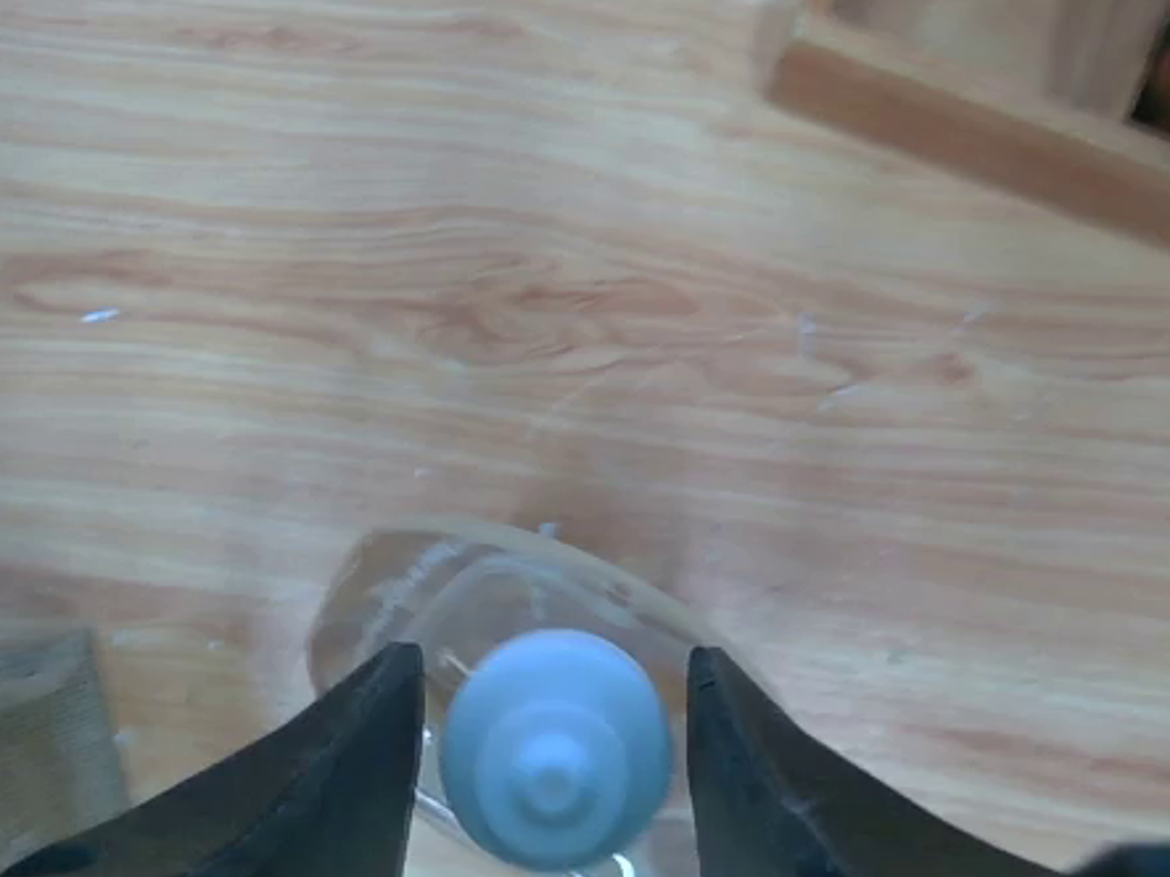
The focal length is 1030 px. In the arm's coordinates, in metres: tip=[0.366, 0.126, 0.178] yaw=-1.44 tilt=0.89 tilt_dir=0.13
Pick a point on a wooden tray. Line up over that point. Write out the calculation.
Wooden tray: pixel (978, 40)
Going straight down, the gripper lands at: (552, 672)
Offset right in the image ~ 0.120 m
Offset up in the image ~ 0.172 m
Image right, in the arm's axes = (cos(yaw), sin(yaw)) = (cos(-1.44), sin(-1.44)) = (0.130, -0.991)
Image up, in the arm's axes = (-sin(yaw), cos(yaw)) = (0.991, 0.130)
Move = offset right * image right + offset up * image up = 0.120 * (0.130, -0.991) + 0.172 * (0.991, 0.130) = (0.186, -0.097) m
Goal = tip + move = (0.366, 0.126) + (0.186, -0.097) = (0.552, 0.029) m
Length of the move = sqrt(0.186**2 + (-0.097)**2) = 0.210 m
Already lined up (within 0.02 m)? 0.210 >= 0.02, so no
